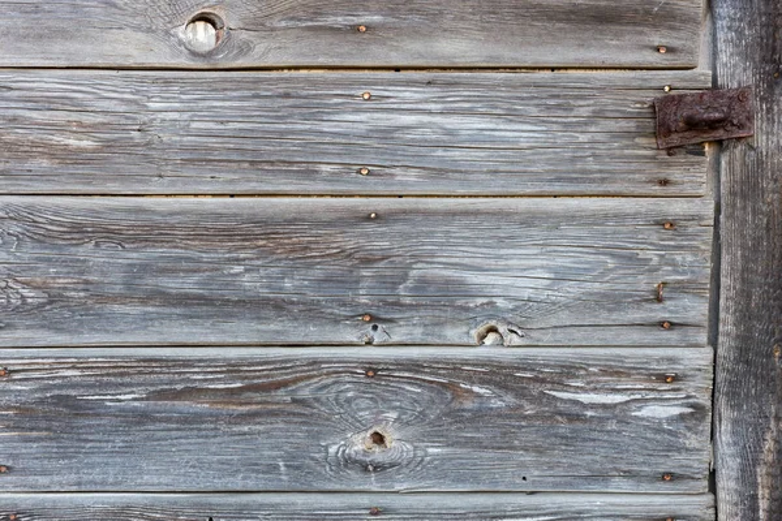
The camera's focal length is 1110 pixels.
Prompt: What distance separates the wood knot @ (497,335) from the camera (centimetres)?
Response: 118.3 cm.

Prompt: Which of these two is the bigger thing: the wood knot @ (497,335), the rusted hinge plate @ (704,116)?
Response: The rusted hinge plate.

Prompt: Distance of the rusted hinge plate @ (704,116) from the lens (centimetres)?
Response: 115.0 cm.

